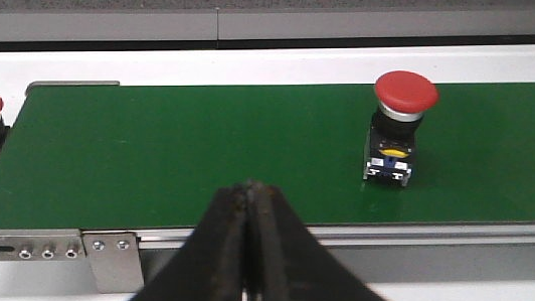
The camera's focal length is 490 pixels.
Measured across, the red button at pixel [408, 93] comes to 4 centimeters.
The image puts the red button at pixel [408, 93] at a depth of 33 centimeters.
